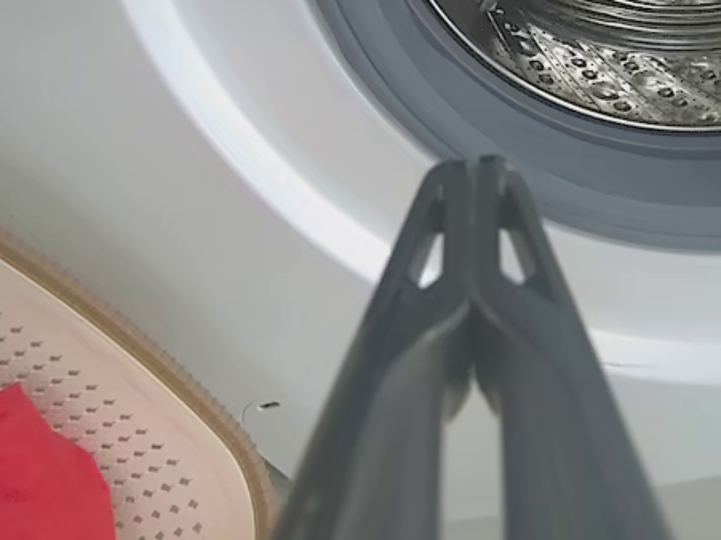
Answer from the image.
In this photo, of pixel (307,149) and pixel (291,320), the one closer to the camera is pixel (307,149).
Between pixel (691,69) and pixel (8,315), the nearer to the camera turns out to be pixel (8,315).
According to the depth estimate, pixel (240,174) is 41.5 cm from the camera.
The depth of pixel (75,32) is 38.4 cm.
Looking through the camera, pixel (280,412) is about 57.3 cm away.
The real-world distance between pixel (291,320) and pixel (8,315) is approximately 14.5 cm.
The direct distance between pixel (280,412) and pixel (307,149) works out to 22.4 cm.
